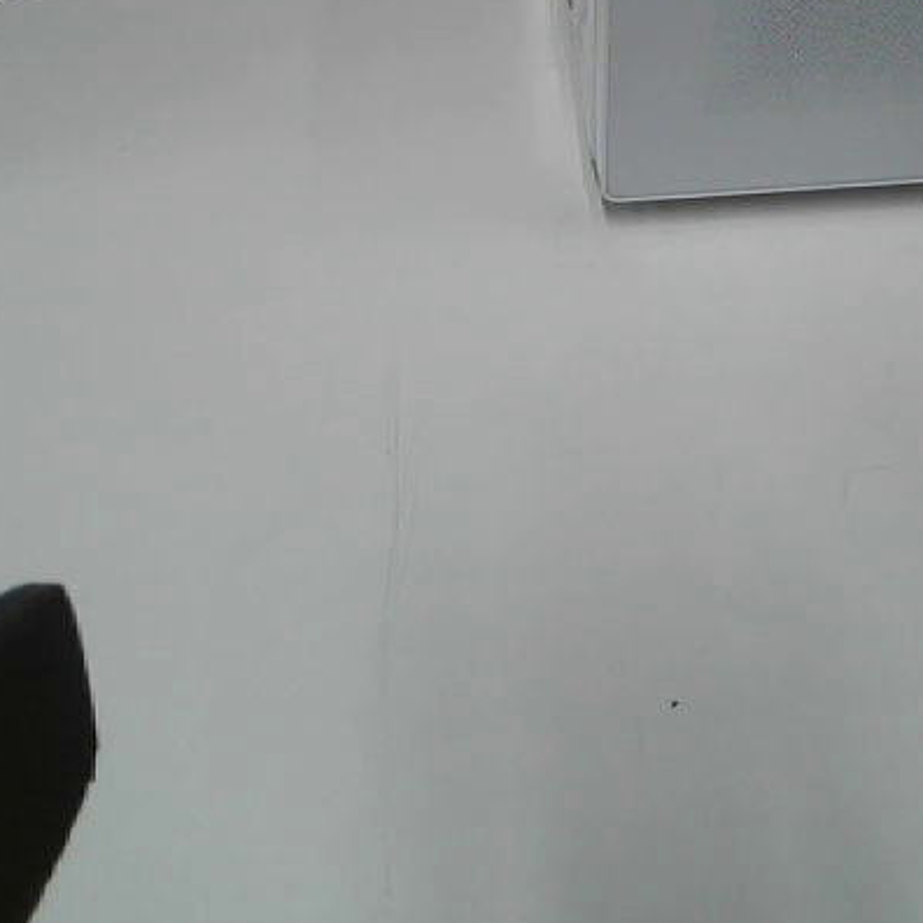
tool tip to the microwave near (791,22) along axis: 0.38 m.
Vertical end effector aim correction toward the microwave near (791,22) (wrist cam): Up.
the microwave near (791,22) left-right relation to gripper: Right.
